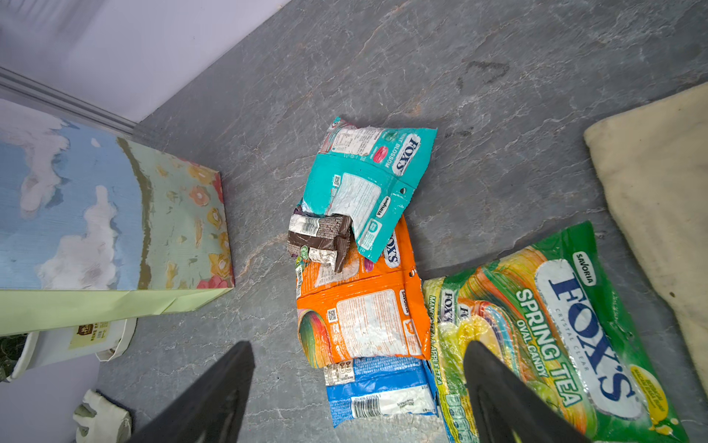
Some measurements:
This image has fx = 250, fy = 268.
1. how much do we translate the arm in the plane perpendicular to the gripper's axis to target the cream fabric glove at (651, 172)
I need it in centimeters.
21.8 right and 3.0 up
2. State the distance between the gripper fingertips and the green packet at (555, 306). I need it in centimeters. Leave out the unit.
16.5
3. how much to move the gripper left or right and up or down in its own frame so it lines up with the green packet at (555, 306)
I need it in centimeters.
14.3 right and 4.8 down
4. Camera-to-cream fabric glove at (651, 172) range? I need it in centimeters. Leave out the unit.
18.2
